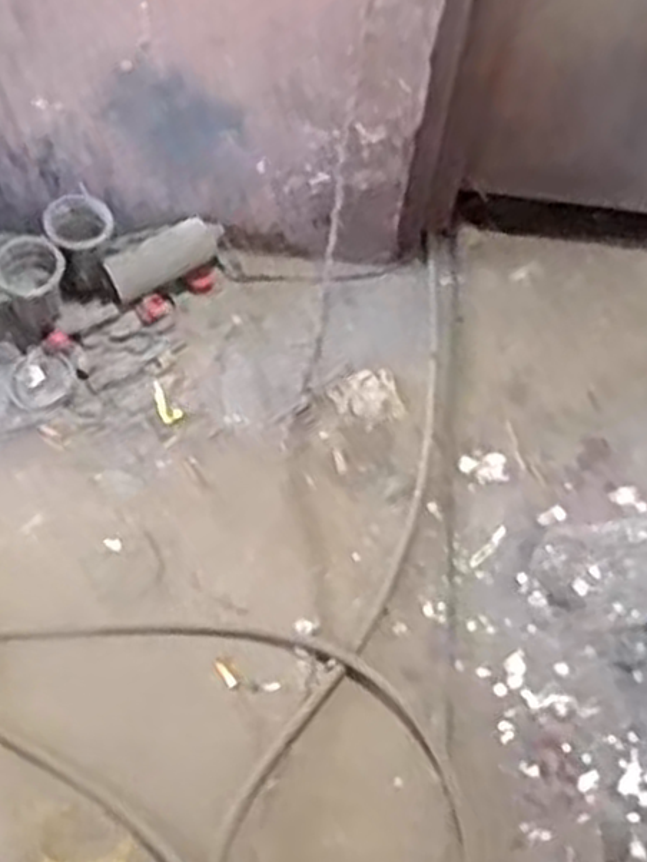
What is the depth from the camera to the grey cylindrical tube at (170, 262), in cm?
165.0
